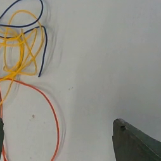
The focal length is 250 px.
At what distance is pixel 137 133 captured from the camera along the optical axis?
0.116 m

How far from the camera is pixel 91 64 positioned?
236 millimetres

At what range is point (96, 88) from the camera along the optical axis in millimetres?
229

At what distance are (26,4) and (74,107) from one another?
0.150 m

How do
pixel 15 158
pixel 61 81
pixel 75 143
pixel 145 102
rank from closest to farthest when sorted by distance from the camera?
pixel 145 102 < pixel 75 143 < pixel 61 81 < pixel 15 158

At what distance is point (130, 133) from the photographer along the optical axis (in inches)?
4.55

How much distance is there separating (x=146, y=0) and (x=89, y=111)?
0.349ft

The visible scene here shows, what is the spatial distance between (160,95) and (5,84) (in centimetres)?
19.7

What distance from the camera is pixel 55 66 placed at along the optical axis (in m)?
0.264

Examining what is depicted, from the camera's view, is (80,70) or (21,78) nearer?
(80,70)

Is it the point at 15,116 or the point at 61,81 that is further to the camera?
the point at 15,116

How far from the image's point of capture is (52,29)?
10.79 inches

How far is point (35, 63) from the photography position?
0.282 metres

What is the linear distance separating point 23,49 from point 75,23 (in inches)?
3.09

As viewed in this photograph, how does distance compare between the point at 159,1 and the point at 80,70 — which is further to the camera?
the point at 80,70

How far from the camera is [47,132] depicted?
257mm

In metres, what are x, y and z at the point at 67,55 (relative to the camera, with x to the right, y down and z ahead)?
(-0.014, -0.025, 0.256)

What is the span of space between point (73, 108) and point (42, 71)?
0.062 m

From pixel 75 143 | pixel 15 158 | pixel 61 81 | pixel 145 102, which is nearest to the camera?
pixel 145 102

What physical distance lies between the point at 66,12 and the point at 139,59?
3.97 inches

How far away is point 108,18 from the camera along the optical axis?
0.233 m

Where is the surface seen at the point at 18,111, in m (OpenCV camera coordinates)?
(-0.075, 0.037, 0.291)

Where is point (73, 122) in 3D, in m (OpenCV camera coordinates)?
(-0.007, 0.041, 0.239)
